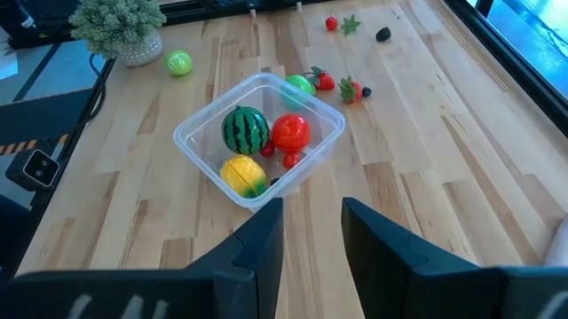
- end effector advance needed to reach the dark-striped green fruit: 264mm.
- the dark-striped green fruit left or right of hand: Left.
